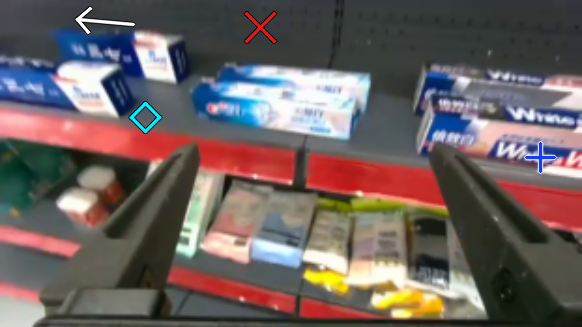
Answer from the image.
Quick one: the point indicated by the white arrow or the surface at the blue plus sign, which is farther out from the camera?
the point indicated by the white arrow
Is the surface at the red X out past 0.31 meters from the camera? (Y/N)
Y
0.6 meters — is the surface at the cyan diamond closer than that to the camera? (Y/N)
Y
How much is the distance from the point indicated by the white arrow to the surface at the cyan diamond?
approximately 0.480 meters
